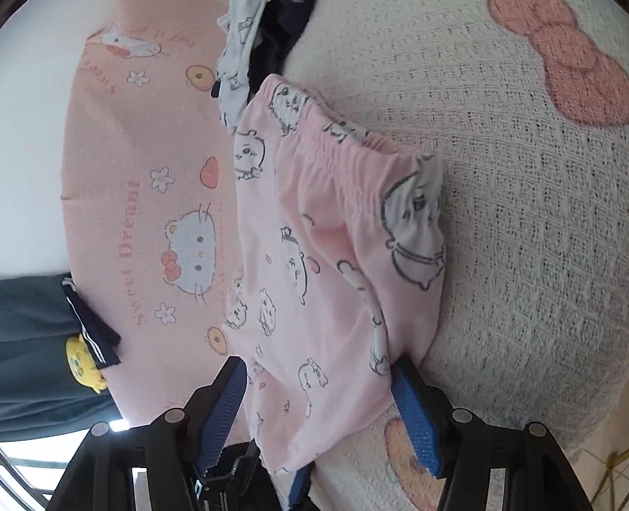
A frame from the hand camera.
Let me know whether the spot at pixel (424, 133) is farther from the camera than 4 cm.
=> yes
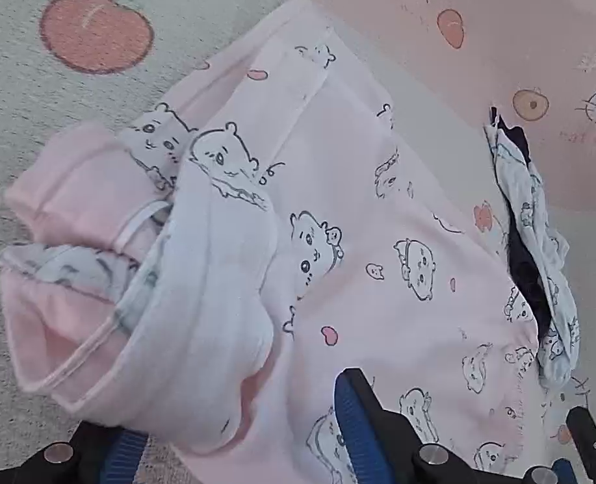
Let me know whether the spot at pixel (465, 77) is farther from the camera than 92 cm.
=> no
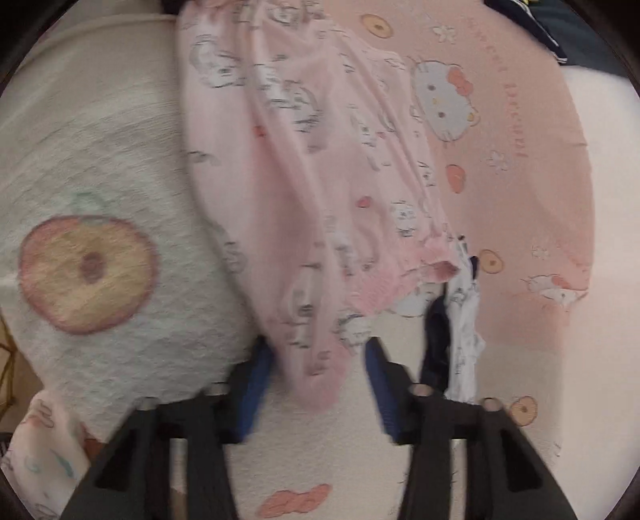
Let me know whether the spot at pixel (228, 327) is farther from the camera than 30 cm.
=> no
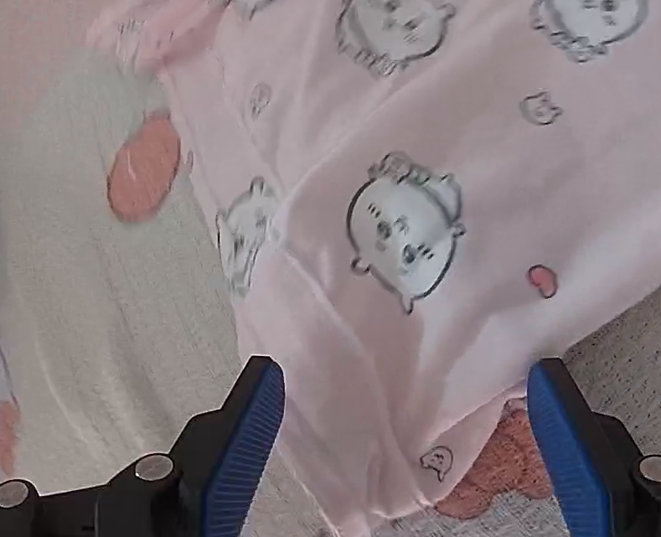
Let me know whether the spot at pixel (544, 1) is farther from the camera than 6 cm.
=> yes
